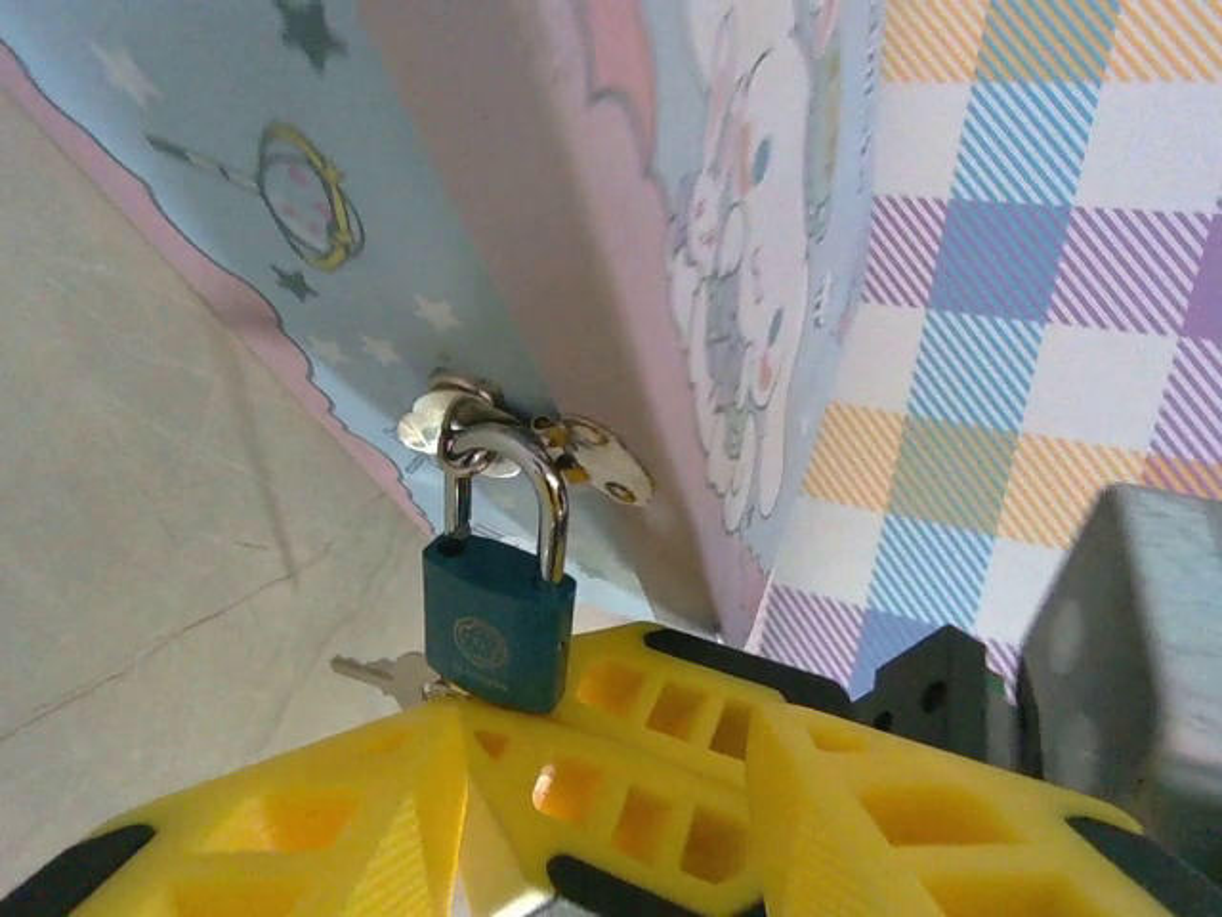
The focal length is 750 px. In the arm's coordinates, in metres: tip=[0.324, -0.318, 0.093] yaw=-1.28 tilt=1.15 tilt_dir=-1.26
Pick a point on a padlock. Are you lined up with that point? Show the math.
Padlock: at (497, 618)
Spot straight below the gripper: (184, 603)
Gap right in the picture ≈ 0.015 m
Gap up in the picture ≈ 0.003 m
Picture right, in the arm's axes = (cos(yaw), sin(yaw)) = (cos(-1.28), sin(-1.28)) = (0.287, -0.958)
Picture up, in the arm's axes = (-sin(yaw), cos(yaw)) = (0.958, 0.287)
Move = gap right · picture right + gap up · picture up = 0.015 · (0.287, -0.958) + 0.003 · (0.958, 0.287) = (0.007, -0.014) m
Goal = tip + move = (0.324, -0.318) + (0.007, -0.014) = (0.331, -0.332) m
Length of the move = √(0.007² + (-0.014)²) = 0.016 m
Lined up (within 0.02 m)? 0.016 < 0.02, so yes
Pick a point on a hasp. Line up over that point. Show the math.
Hasp: at (583, 465)
Spot straight below the gripper: (184, 603)
Gap right in the picture ≈ 0.023 m
Gap up in the picture ≈ 0.027 m
Picture right, in the arm's axes = (cos(yaw), sin(yaw)) = (cos(-1.28), sin(-1.28)) = (0.287, -0.958)
Picture up, in the arm's axes = (-sin(yaw), cos(yaw)) = (0.958, 0.287)
Move = gap right · picture right + gap up · picture up = 0.023 · (0.287, -0.958) + 0.027 · (0.958, 0.287) = (0.032, -0.014) m
Goal = tip + move = (0.324, -0.318) + (0.032, -0.014) = (0.356, -0.332) m
Length of the move = √(0.032² + (-0.014)²) = 0.035 m
Lined up before moving (within 0.02 m)? 0.035 ≥ 0.02, so no
